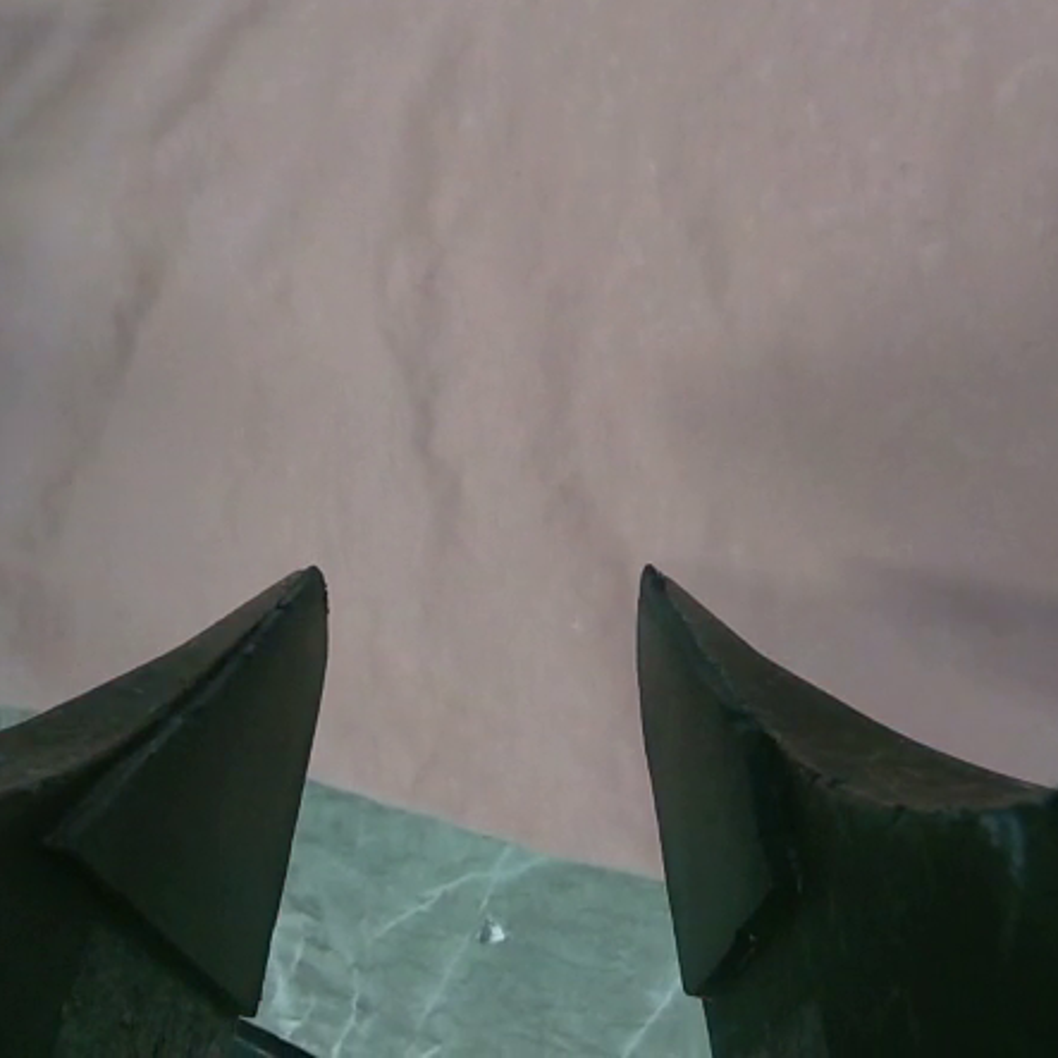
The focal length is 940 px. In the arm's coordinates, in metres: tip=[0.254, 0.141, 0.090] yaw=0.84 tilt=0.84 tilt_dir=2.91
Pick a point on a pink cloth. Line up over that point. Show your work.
Pink cloth: pixel (488, 263)
Going straight down, the gripper lands at: (653, 512)
Error right in the image ≈ -0.042 m
Error up in the image ≈ 0.057 m
Image right, in the arm's axes = (cos(yaw), sin(yaw)) = (cos(0.84), sin(0.84)) = (0.667, 0.745)
Image up, in the arm's axes = (-sin(yaw), cos(yaw)) = (-0.745, 0.667)
Move = error right × image right + error up × image up = -0.042 × (0.667, 0.745) + 0.057 × (-0.745, 0.667) = (-0.070, 0.007) m
Goal = tip + move = (0.254, 0.141) + (-0.070, 0.007) = (0.184, 0.148) m
Distance to move = √((-0.070)² + 0.007²) = 0.070 m
Lined up to begin with (within 0.02 m)? 0.070 ≥ 0.02, so no
